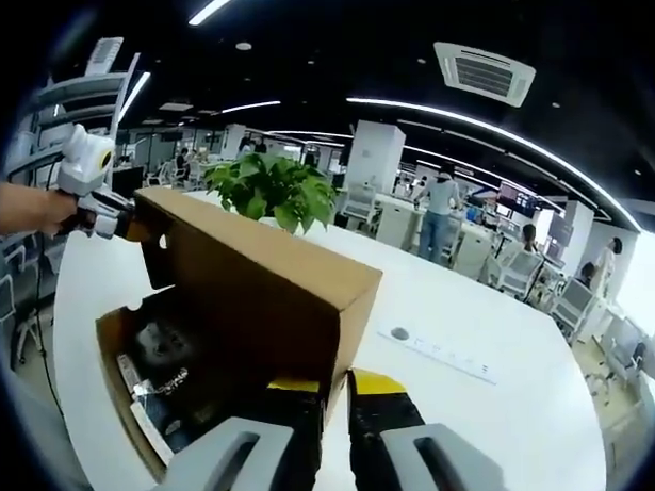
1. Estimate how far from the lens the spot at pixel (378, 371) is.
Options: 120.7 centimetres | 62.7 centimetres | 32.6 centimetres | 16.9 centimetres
32.6 centimetres
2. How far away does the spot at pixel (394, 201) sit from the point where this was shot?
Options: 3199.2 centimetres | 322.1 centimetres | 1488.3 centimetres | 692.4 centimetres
322.1 centimetres
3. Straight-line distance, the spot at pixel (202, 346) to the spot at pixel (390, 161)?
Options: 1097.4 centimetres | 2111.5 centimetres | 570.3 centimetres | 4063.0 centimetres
570.3 centimetres
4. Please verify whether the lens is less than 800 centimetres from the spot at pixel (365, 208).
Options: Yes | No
Yes
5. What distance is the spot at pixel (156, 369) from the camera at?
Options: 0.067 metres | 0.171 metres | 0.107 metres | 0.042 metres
0.171 metres
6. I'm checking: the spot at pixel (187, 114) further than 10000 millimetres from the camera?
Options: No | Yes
No
